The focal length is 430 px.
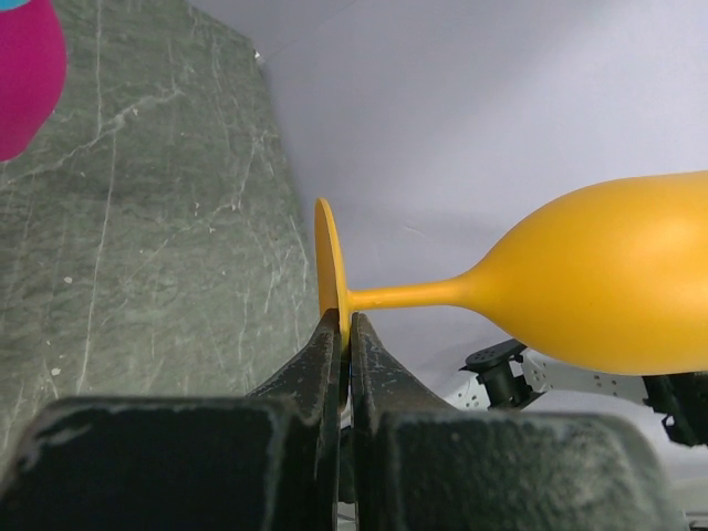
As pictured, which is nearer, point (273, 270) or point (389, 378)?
point (389, 378)

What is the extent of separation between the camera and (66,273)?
1.470 ft

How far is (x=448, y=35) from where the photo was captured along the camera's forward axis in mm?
770

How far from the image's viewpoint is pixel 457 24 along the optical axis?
2.501 feet

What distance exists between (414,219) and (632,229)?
685 mm

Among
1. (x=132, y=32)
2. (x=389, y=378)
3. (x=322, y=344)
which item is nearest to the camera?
(x=389, y=378)

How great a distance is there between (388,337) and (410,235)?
8.23 inches

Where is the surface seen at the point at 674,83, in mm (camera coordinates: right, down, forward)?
(475, -273, 633)

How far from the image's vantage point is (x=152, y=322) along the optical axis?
518 mm

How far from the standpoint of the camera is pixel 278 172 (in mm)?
853

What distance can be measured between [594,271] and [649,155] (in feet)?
2.145

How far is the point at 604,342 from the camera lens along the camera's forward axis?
0.487 ft

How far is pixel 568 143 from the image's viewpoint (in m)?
0.699

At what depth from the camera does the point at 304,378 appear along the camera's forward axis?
0.090m

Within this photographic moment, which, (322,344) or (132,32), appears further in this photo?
(132,32)

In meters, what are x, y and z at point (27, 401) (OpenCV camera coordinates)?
(-0.295, 0.120, 0.387)

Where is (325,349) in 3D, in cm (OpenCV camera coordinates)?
(-0.7, 2.0, 11.0)

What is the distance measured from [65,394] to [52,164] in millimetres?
247

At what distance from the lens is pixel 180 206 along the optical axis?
2.003 ft

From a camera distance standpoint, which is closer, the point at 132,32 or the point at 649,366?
the point at 649,366

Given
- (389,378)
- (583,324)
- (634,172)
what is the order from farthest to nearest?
(634,172) > (583,324) > (389,378)

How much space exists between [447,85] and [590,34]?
231 millimetres

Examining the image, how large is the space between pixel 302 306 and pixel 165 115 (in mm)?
383
